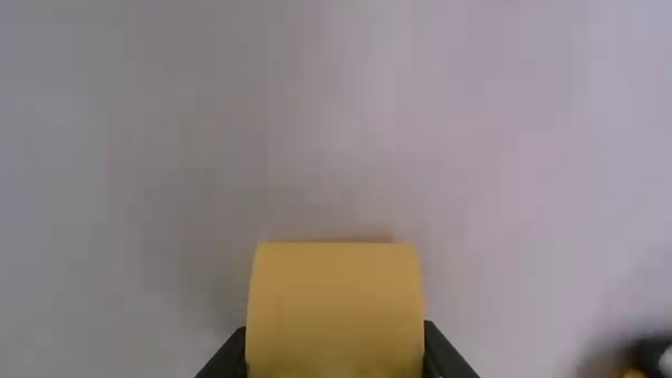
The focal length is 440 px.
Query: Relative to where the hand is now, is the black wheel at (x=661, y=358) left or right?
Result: right
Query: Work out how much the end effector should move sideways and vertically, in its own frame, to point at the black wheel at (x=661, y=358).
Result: right 9.0 cm, down 2.1 cm
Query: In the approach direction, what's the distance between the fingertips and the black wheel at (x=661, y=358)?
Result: 1.6 cm
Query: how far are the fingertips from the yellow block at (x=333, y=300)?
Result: 2.2 cm
